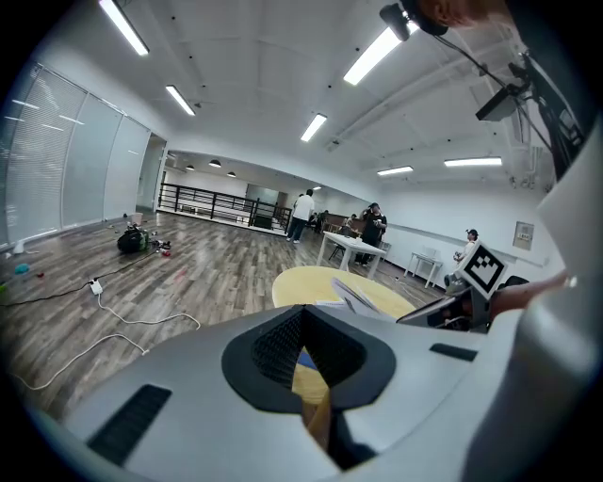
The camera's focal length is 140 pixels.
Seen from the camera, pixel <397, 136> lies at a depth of 2695 millimetres.
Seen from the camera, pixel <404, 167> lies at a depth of 3022 millimetres.
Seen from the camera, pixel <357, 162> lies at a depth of 4782 millimetres.
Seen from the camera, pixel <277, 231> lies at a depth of 5166 millimetres.
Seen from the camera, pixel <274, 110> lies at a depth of 3078 millimetres.
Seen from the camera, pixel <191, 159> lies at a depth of 4315 millimetres.
